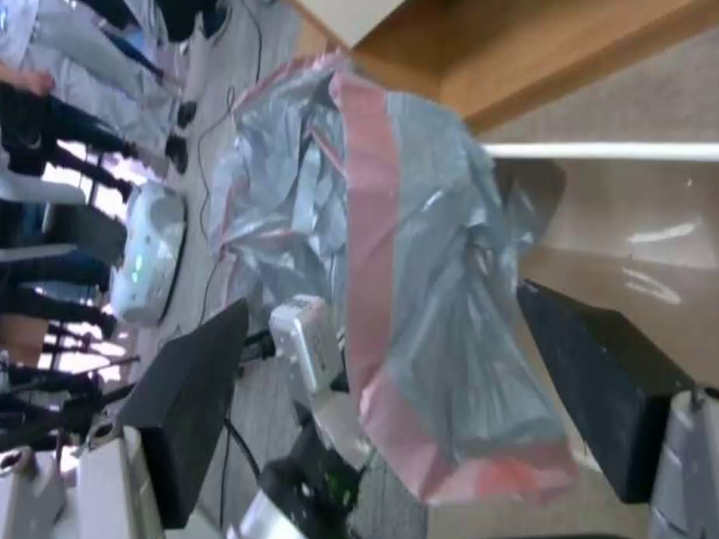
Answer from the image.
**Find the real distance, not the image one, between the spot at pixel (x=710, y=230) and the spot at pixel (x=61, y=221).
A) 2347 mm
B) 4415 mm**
A

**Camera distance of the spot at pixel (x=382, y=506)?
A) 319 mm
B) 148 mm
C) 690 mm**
C

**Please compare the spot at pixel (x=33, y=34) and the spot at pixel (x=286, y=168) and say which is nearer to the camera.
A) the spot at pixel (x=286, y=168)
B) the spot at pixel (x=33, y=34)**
A

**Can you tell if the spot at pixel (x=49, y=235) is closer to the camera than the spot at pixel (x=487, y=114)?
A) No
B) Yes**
A

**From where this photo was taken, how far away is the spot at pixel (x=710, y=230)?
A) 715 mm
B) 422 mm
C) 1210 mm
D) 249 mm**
B

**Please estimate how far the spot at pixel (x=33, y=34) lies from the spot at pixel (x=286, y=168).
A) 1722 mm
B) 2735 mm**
A

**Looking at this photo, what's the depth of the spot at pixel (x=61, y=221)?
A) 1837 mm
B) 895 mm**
A

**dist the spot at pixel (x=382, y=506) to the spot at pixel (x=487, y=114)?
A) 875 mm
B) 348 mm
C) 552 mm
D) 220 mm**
C

